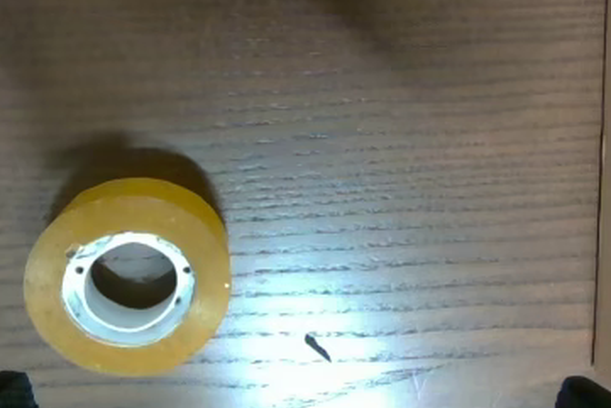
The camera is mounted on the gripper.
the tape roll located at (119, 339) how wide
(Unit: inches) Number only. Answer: 2.1
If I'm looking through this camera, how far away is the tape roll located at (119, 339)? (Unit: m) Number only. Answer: 0.155
